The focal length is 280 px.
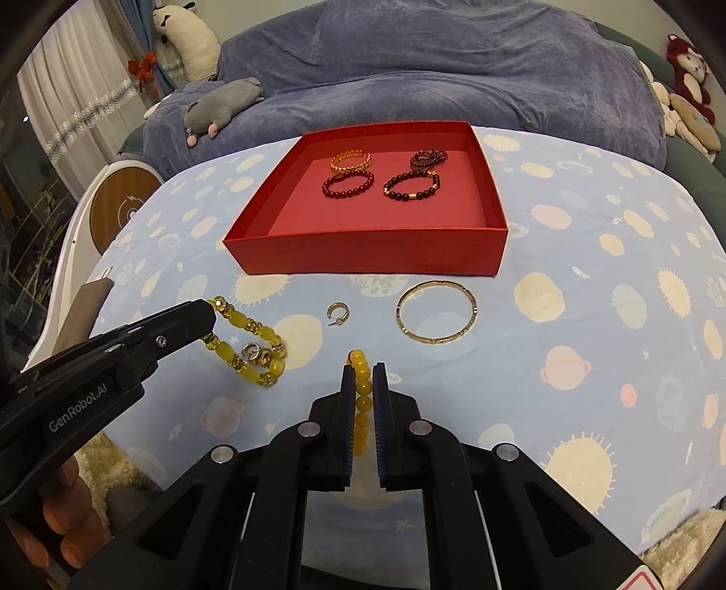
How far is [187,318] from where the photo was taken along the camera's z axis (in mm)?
117

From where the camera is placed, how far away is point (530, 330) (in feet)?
0.600

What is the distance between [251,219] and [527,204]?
0.982ft

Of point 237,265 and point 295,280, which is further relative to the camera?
point 237,265

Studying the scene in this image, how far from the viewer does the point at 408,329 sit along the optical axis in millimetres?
205

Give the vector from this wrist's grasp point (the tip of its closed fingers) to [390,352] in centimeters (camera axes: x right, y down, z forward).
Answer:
(1.7, -0.3, 6.8)

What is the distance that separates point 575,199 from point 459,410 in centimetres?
29.3

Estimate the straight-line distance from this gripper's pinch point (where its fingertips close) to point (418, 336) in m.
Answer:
0.081

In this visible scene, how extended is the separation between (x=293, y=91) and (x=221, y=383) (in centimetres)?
142.0

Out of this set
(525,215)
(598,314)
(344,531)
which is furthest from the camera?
(525,215)

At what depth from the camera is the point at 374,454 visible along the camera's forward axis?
158mm

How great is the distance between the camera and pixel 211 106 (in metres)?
0.830

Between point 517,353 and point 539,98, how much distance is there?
0.967 metres

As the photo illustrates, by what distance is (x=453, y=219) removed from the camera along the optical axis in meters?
0.259

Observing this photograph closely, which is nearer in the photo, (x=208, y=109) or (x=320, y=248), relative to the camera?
(x=320, y=248)

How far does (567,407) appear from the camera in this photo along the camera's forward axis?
5.69 inches

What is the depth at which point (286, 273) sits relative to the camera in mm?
261

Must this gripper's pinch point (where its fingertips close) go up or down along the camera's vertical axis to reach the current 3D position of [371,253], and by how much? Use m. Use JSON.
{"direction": "up", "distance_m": 0.077}

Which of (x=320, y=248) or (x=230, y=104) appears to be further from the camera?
(x=230, y=104)

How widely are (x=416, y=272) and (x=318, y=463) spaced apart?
0.605 ft

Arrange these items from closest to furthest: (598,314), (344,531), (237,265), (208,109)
(344,531) < (598,314) < (237,265) < (208,109)

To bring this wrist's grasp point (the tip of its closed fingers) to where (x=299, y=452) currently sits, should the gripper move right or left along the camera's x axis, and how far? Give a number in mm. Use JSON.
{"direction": "left", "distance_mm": 19}

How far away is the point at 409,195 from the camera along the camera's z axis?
0.938ft

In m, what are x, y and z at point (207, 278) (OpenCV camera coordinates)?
(-0.180, -0.031, 0.285)

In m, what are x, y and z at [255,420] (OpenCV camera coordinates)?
(-0.080, 0.084, 0.184)

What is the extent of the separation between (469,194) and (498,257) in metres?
0.122

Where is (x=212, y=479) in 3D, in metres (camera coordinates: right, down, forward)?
(-0.038, 0.044, 0.053)
